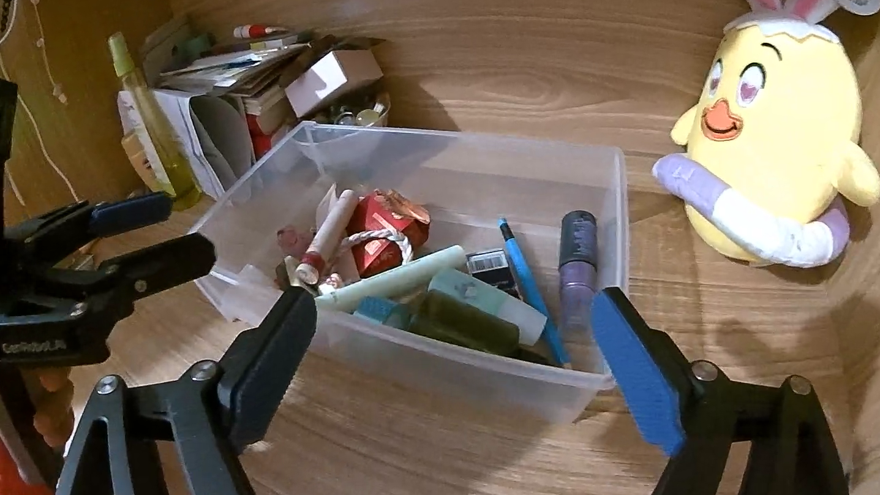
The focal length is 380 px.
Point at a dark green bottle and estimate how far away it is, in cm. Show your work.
Pixel: (449, 320)
Edges: (417, 309), (518, 341)
Apparent size = √((518 − 417)² + (341 − 309)²) = 106 px
True size ≈ 5.5 cm
Depth = focal length × true size ÷ apparent size = 380 × 5.5 ÷ 106 = 19.7 cm
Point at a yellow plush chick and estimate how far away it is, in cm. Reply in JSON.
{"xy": [772, 124], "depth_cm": 15.8}
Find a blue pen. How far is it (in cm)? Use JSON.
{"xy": [531, 293], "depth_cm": 23.0}
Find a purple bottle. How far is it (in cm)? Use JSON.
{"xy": [579, 226], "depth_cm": 24.4}
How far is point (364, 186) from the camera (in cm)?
32.9
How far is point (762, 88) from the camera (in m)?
0.162
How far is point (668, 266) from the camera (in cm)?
23.9
